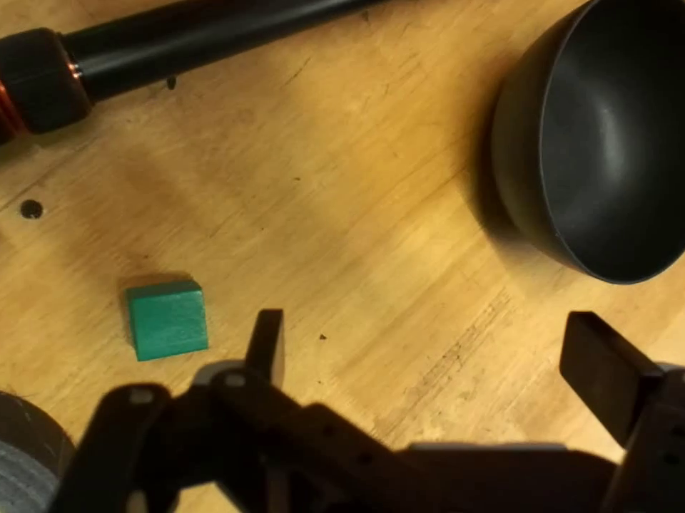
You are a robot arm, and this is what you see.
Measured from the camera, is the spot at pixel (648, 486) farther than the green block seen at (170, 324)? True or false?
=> false
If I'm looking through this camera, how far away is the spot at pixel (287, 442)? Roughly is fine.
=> around 89 millimeters
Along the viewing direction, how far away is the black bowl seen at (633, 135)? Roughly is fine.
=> around 371 millimeters
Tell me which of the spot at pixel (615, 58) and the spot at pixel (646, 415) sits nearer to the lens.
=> the spot at pixel (646, 415)
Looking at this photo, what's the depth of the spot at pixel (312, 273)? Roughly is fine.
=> around 305 millimeters
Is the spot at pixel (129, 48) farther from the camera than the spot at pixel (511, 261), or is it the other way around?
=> the spot at pixel (511, 261)
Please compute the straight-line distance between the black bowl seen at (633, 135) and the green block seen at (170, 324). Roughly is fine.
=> around 332 millimeters
